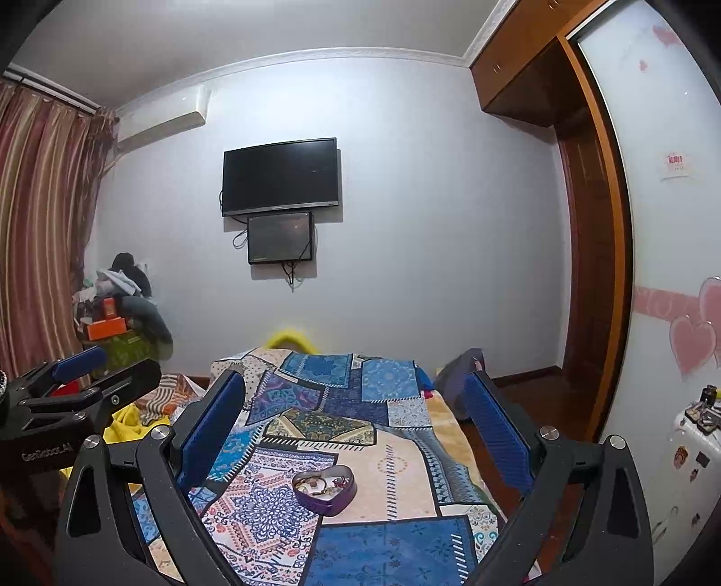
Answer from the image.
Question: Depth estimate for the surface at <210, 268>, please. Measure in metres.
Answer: 1.65 m

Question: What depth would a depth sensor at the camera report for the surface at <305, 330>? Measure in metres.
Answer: 1.72 m

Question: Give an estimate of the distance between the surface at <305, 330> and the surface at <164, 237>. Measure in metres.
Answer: 1.20 m

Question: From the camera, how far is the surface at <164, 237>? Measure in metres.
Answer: 1.61 m

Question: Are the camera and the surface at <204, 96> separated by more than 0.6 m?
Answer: yes

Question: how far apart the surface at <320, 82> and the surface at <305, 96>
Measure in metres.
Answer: 0.16 m

